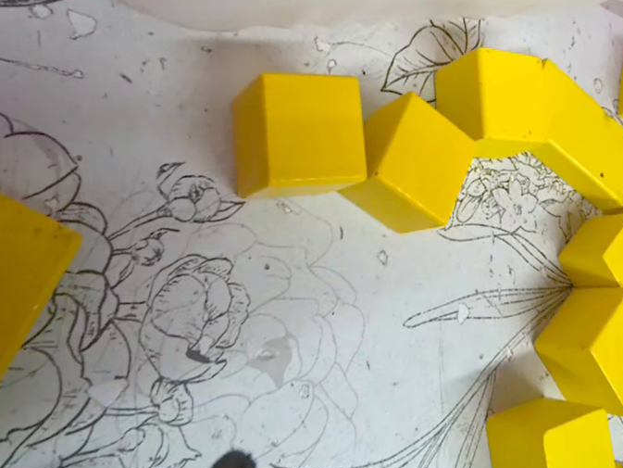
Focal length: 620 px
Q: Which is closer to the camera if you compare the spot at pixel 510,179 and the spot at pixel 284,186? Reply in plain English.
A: The spot at pixel 284,186 is closer.
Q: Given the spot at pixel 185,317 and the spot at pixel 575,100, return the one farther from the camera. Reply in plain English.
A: The farther one is the spot at pixel 575,100.
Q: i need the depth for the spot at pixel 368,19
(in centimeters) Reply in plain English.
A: Roughly 20.1 centimetres.
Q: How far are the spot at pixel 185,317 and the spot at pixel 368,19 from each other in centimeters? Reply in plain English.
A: Looks like 10.2 centimetres.
